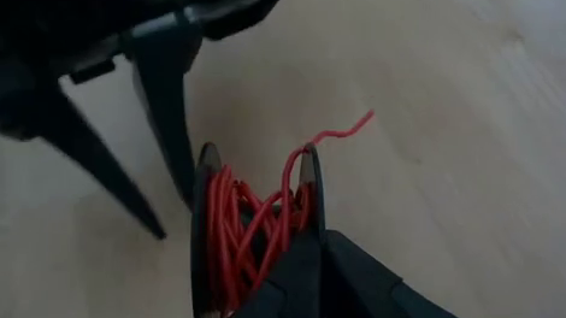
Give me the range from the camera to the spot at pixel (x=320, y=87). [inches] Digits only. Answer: 8.7
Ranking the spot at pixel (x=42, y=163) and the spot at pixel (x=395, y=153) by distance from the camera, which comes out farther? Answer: spot at pixel (x=42, y=163)
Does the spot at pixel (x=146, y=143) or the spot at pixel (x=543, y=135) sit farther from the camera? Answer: spot at pixel (x=146, y=143)
